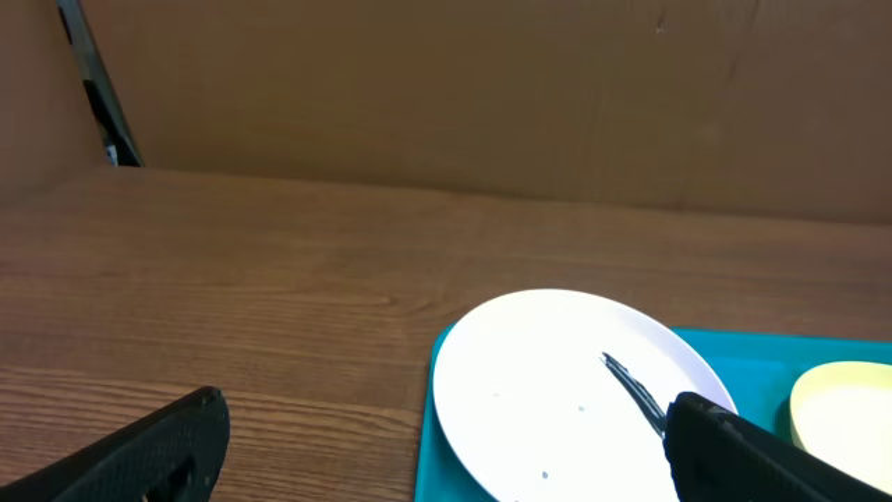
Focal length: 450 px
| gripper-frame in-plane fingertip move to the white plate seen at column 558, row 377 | Right 3.1 inches and down 5.8 inches |
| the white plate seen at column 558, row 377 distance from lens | 12.5 inches |
